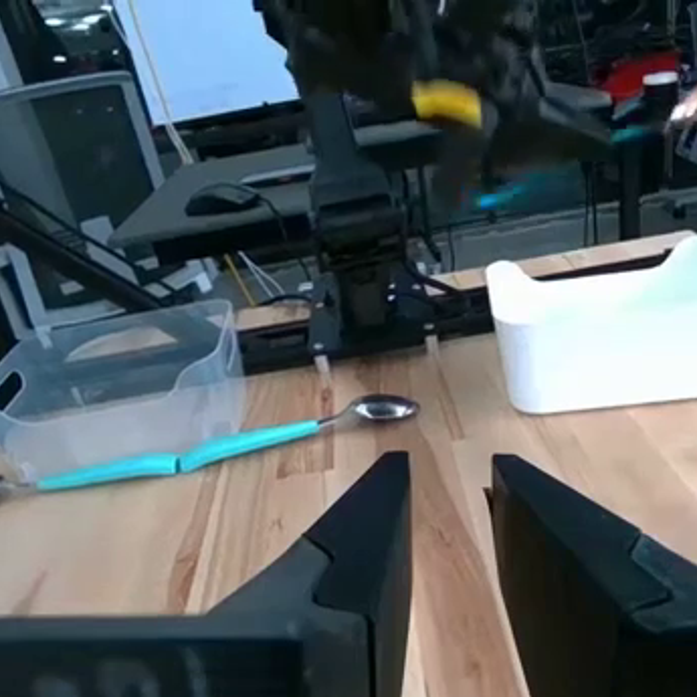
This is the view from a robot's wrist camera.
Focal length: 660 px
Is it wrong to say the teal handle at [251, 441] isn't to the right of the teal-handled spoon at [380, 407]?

No

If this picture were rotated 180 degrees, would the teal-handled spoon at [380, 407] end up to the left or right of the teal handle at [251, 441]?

Left

